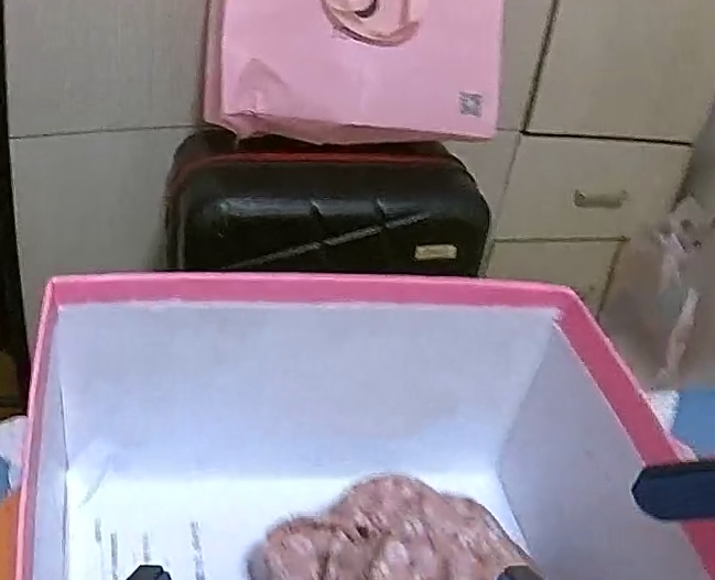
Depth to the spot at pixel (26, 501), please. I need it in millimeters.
Approx. 203 mm
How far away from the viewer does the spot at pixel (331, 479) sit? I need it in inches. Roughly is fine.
Approx. 14 in
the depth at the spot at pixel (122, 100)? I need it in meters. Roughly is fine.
Approx. 0.95 m
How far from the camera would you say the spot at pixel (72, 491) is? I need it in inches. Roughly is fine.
Approx. 13 in
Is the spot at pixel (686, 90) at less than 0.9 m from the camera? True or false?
False
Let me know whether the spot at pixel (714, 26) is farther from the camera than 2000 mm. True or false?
False
